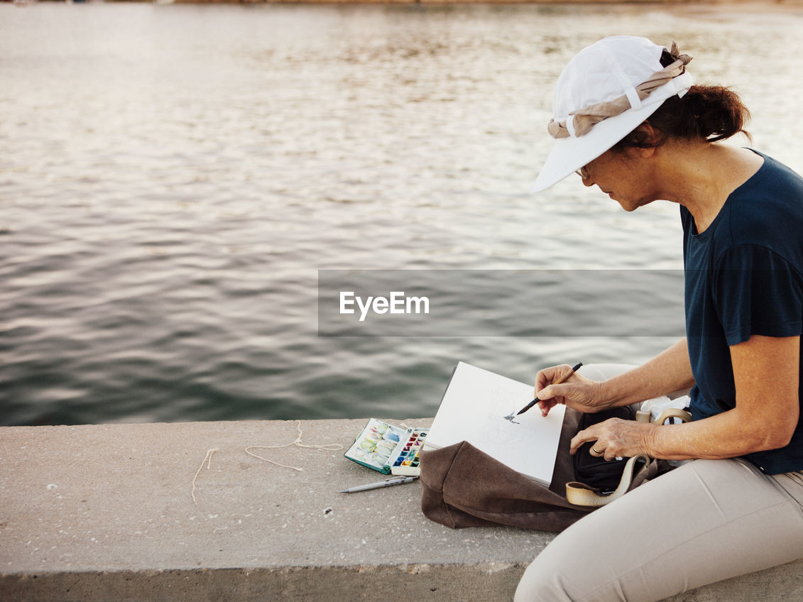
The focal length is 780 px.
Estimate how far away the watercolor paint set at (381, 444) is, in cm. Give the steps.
Opposite edges: (344, 454), (419, 468)
True size ≈ 25.8 cm
Size in pixels = √((419 − 344)² + (468 − 454)²) = 76 px
Depth = focal length × true size ÷ size in pixels = 780 × 25.8 ÷ 76 = 264.8 cm
